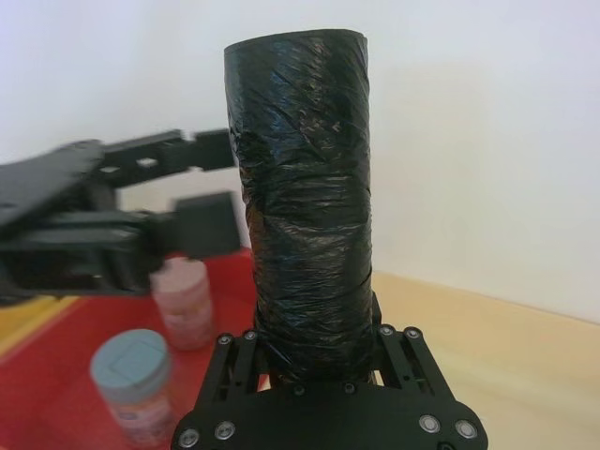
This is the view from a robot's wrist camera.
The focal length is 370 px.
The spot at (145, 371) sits 0.247m from the camera.
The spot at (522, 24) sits 0.215m from the camera.
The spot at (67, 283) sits 0.101m from the camera.
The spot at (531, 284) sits 0.294m from the camera.
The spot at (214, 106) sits 0.331m from the camera.
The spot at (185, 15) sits 0.298m from the camera.
